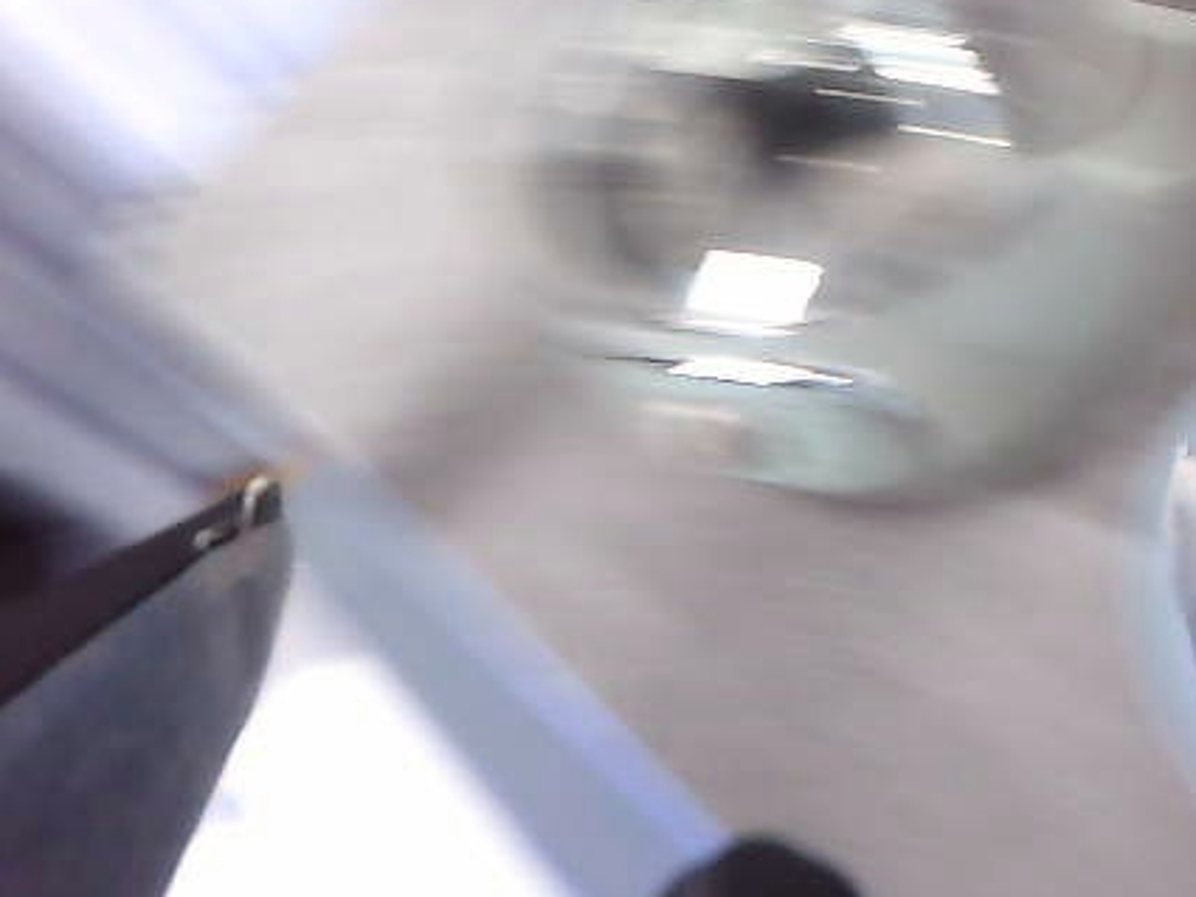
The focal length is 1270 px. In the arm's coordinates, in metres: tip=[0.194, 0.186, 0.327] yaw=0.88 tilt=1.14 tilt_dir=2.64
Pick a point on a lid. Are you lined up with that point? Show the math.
Lid: pixel (817, 108)
Spot straight below the gripper: below the image
Gap right in the image ≈ -0.059 m
Gap up in the image ≈ 0.360 m
Image right, in the arm's axes = (cos(yaw), sin(yaw)) = (cos(0.88), sin(0.88)) = (0.637, 0.771)
Image up, in the arm's axes = (-sin(yaw), cos(yaw)) = (-0.771, 0.637)
Move = gap right · image right + gap up · image up = -0.059 · (0.637, 0.771) + 0.360 · (-0.771, 0.637) = (-0.315, 0.184) m
New position = tip + move = (0.194, 0.186) + (-0.315, 0.184) = (-0.121, 0.370) m
Length of the move = √((-0.315)² + 0.184²) = 0.365 m
Lined up (within 0.02 m)? 0.365 ≥ 0.02, so no
